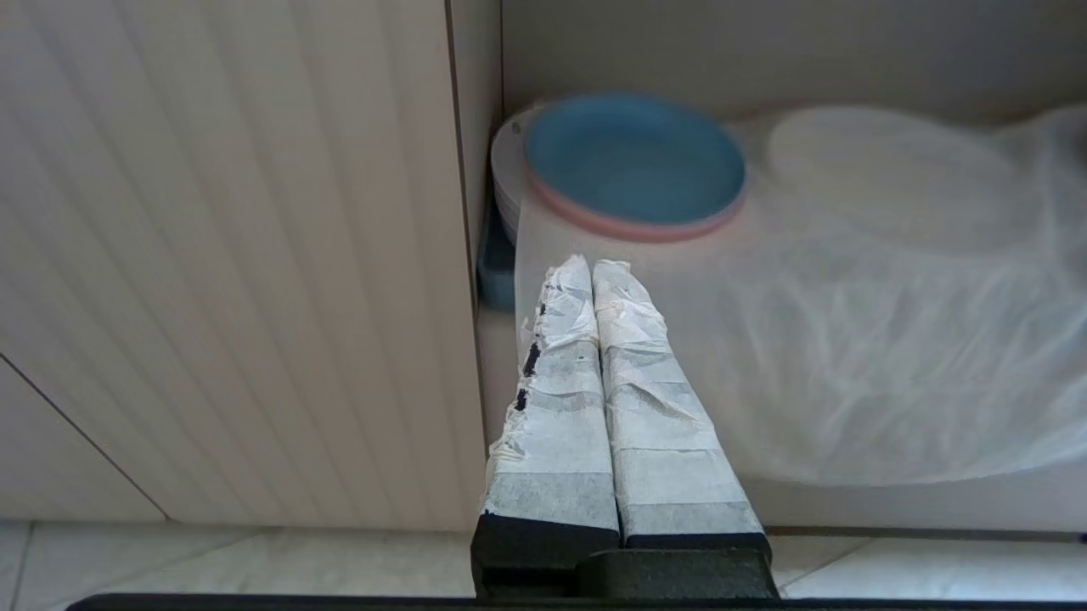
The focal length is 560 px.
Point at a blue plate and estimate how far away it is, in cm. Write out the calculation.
Position in the image: (628, 154)
Opposite edges: (532, 128), (740, 192)
Apparent span = √((740 - 532)² + (192 - 128)²) = 218 px
Physical span ≈ 18.9 cm
Distance = focal length × physical span / apparent span = 560 × 18.9 / 218 = 48.6 cm
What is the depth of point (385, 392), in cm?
47.0
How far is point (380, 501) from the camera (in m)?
0.60
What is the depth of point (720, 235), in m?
0.45
